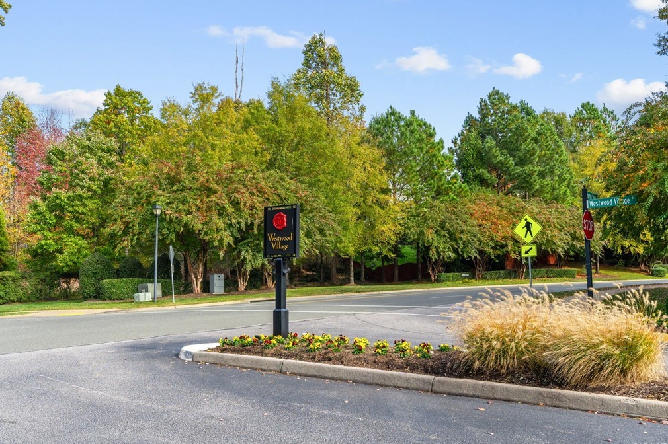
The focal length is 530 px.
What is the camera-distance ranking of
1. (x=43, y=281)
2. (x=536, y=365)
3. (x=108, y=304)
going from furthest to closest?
(x=43, y=281) > (x=108, y=304) > (x=536, y=365)

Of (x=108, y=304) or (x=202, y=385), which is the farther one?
(x=108, y=304)

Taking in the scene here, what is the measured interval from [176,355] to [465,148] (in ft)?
142

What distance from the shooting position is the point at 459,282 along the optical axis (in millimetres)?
37868

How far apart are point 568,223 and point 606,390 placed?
41.6m

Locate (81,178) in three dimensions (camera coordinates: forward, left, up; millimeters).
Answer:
(34608, 16217, 2785)

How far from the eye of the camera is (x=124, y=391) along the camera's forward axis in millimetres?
7067

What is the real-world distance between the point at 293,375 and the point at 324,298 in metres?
18.1

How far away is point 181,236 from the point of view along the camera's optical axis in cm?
3062

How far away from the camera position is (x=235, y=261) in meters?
33.9

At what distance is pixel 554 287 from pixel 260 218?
16748mm

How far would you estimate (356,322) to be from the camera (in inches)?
577

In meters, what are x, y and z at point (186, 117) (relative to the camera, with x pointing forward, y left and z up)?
(35.44, 9.71, 6.87)

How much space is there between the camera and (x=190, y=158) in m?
30.1

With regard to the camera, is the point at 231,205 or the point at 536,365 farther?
the point at 231,205

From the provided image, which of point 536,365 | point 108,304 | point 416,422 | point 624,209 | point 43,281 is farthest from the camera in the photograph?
point 43,281

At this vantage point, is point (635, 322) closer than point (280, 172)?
Yes

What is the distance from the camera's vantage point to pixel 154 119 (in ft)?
150

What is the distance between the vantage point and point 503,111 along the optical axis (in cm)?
5063

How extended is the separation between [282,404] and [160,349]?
5.20 metres

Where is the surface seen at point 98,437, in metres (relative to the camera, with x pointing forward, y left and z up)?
(5.19, 2.27, -2.08)

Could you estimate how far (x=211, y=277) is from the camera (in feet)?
102

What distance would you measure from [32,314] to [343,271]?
30785 millimetres
